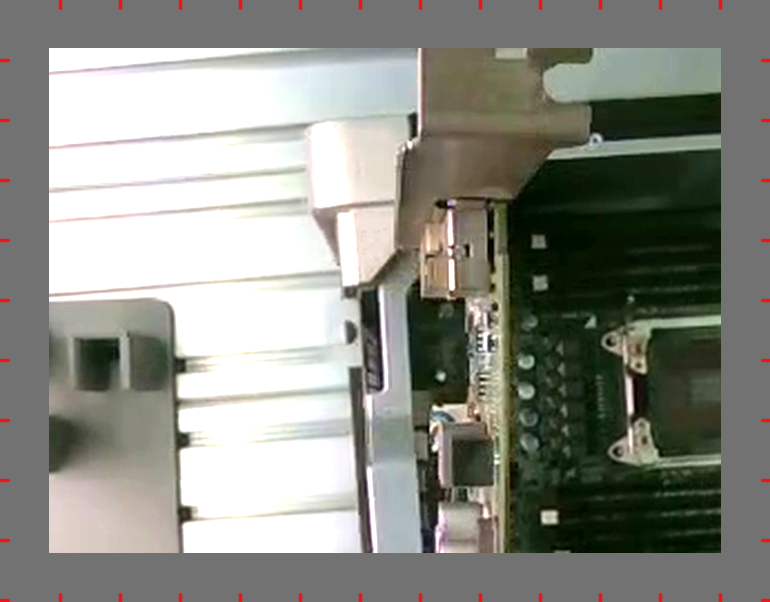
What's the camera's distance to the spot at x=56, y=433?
approximately 462 mm
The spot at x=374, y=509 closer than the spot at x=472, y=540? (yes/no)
no
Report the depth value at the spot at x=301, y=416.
approximately 466 mm
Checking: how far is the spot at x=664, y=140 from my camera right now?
approximately 307 mm
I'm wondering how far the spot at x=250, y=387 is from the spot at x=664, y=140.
approximately 254 mm
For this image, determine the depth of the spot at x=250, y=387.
approximately 469 mm
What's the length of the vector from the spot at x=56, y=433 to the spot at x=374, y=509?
approximately 240 mm
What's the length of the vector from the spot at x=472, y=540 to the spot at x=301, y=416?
approximately 321 mm
